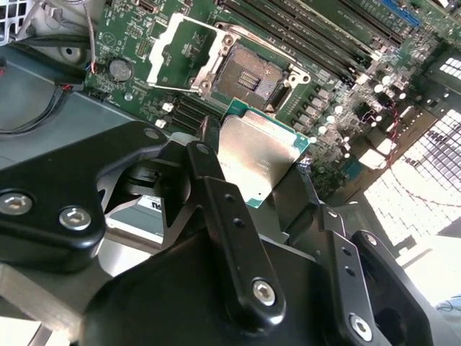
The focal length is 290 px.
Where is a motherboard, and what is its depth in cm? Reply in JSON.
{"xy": [327, 68], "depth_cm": 26.8}
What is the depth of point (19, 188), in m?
0.062
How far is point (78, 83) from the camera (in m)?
0.275
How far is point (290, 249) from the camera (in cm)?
9.2
